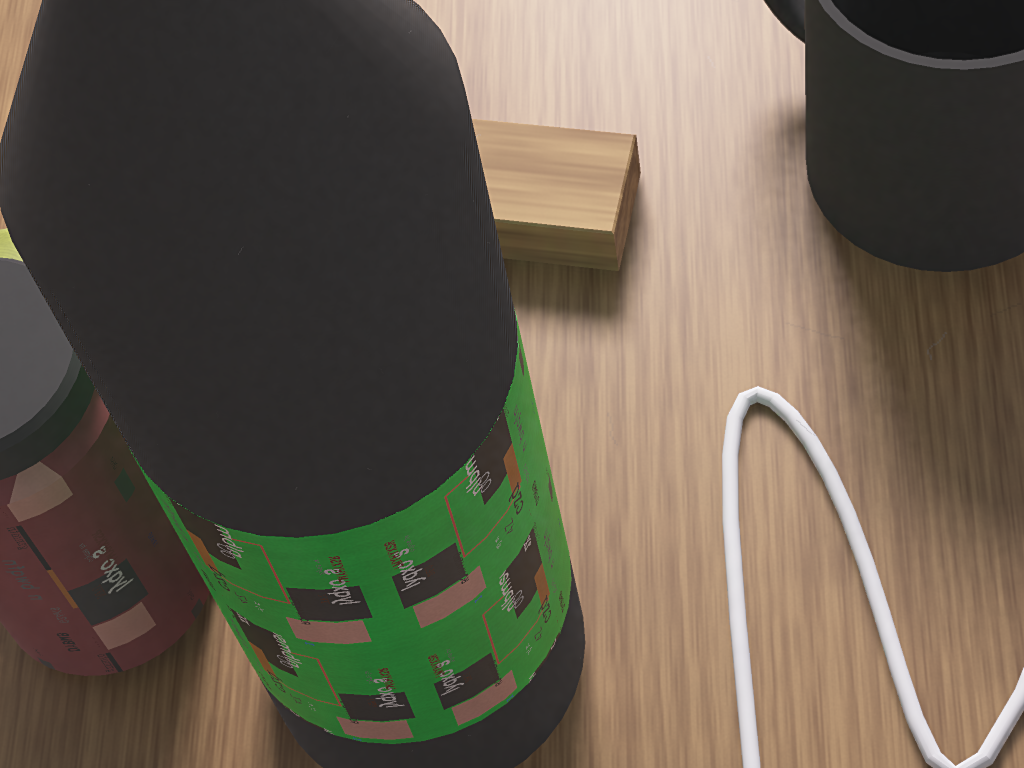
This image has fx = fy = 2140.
1. What's the distance to pixel (263, 636) from the camera position?
49.3 centimetres.
2. Who's closer to the camera, pixel (540, 219) or pixel (180, 365)?
Pixel (180, 365).
3. How far does pixel (199, 127) lie from the point of view of this shot?
35.0 centimetres.
4. Pixel (910, 246) and pixel (10, 442): distance?
27.2 centimetres.
5. At what distance from the camera does pixel (93, 283) appear?
37.2 centimetres.
6. Identify the one closer to the camera: pixel (910, 246) or pixel (10, 442).
Pixel (10, 442).
7. I want to know how far pixel (93, 283) is from pixel (199, 127).
3.9 centimetres.
